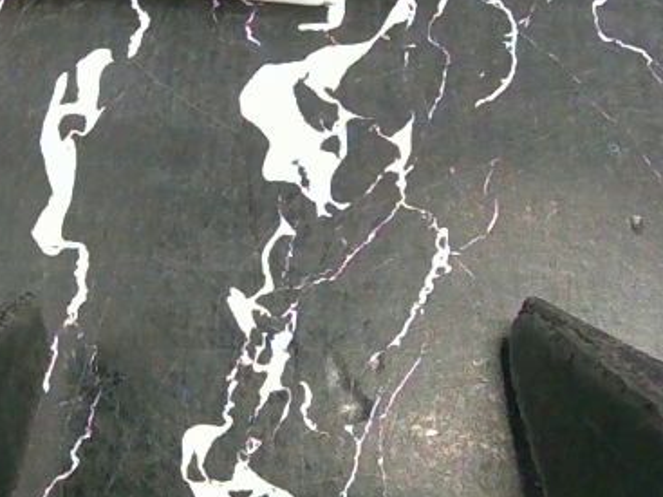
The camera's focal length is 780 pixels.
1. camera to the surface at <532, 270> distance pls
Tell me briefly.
The z-distance from the camera to the surface at <532, 270> is 162 millimeters.
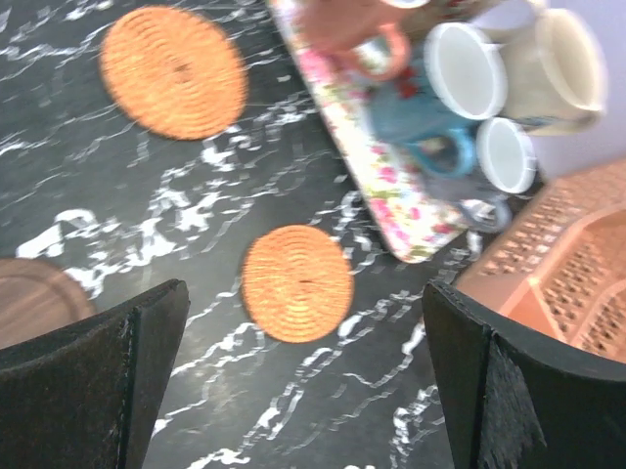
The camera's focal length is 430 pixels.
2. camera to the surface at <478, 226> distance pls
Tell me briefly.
The z-distance from the camera to the surface at <478, 226> is 411 millimeters.
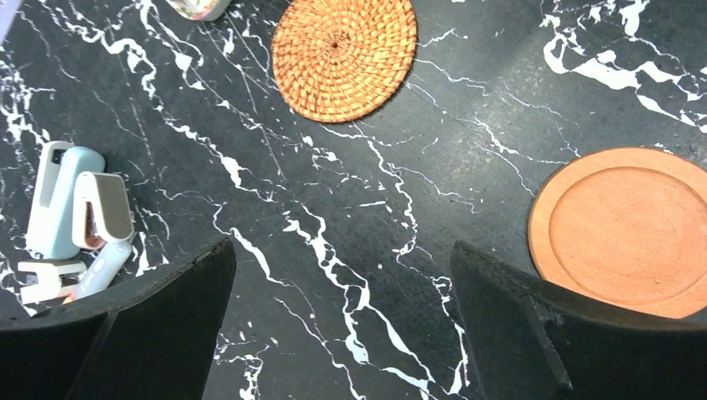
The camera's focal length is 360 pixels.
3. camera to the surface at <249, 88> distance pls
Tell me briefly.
The z-distance from the camera to the surface at <249, 88> is 279 millimeters.
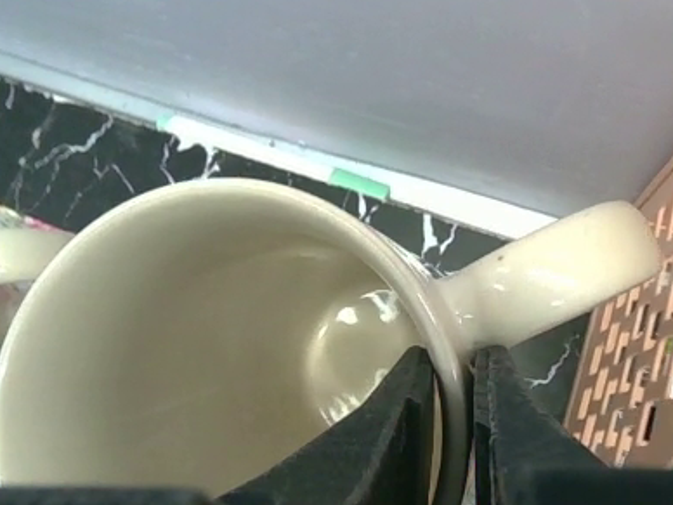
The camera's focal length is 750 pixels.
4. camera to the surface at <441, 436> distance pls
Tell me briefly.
The z-distance from the camera to the surface at <441, 436> is 117 millimeters.
